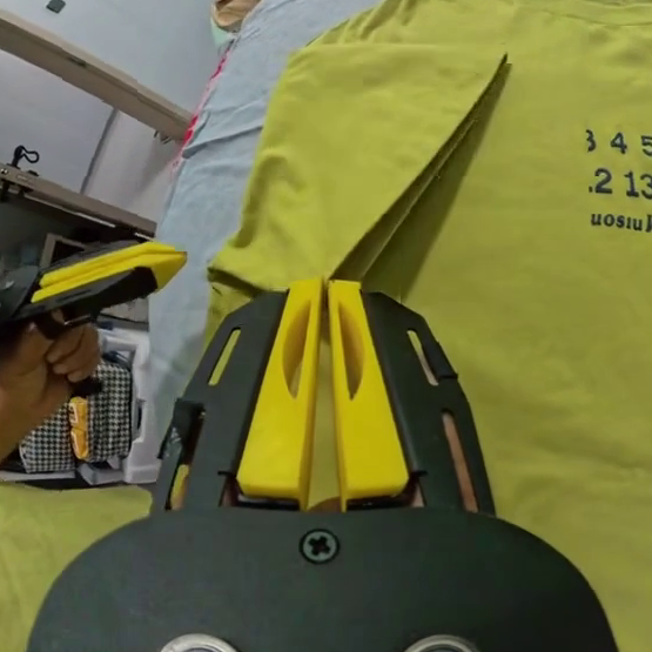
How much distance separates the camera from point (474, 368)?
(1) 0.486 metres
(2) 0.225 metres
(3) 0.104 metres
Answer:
2
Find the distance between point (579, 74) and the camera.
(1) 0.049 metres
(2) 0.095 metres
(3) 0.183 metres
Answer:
3
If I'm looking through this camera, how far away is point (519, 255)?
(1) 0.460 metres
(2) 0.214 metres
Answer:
2
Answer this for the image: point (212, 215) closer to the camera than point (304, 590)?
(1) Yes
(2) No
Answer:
2
